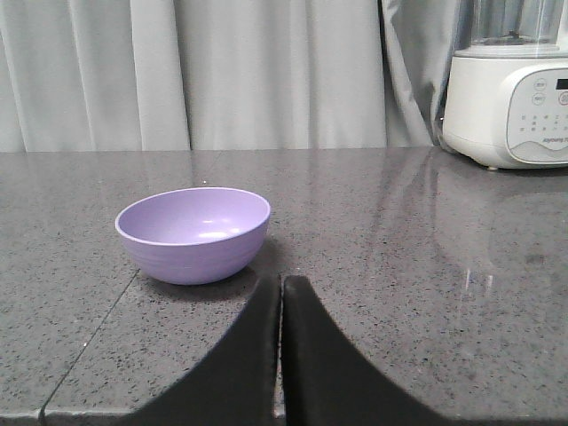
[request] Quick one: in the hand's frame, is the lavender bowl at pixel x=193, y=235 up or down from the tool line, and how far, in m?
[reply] Shift 0.121 meters down.
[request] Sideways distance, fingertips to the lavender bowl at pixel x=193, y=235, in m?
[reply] Best guess: 0.086 meters left.
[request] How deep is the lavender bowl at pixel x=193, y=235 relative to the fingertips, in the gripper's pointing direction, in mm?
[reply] Close to 297 millimeters.
